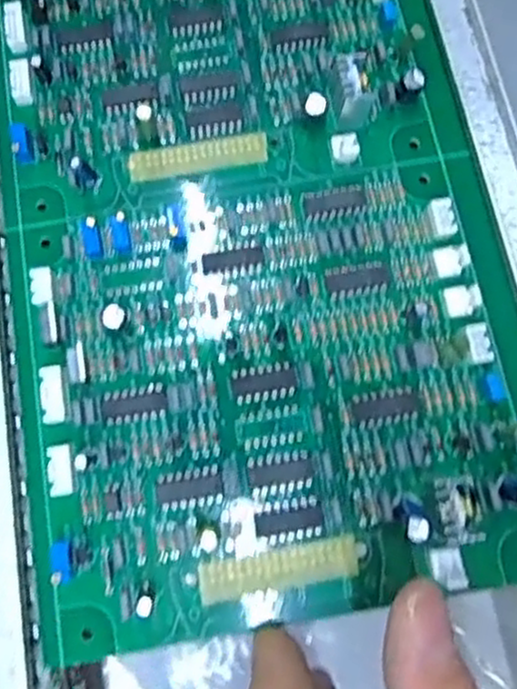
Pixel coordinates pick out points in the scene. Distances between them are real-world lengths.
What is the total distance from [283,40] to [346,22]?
0.074 ft

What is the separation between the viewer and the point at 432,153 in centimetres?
22.7

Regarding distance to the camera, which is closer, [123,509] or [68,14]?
[123,509]

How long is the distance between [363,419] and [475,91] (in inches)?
4.28

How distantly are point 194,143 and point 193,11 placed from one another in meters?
0.049

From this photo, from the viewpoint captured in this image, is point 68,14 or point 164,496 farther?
point 68,14

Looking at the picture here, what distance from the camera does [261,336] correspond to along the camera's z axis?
21.6 centimetres

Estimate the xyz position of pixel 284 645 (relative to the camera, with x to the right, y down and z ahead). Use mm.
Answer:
(6, 75, 196)

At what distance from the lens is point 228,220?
0.220m

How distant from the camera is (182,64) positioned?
22.8cm

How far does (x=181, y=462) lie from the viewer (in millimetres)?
210

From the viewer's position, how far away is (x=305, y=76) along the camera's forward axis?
22.7 cm

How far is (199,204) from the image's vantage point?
221mm

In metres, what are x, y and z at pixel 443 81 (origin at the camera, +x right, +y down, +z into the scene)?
(0.060, -0.085, 0.227)

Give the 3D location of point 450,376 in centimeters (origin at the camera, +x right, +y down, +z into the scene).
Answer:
(5.5, 0.8, 21.6)

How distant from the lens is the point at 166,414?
8.29 inches

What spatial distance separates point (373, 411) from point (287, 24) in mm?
129

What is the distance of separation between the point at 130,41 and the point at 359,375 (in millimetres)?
132

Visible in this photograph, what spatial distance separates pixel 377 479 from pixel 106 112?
0.139 m

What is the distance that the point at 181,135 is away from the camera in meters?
0.223
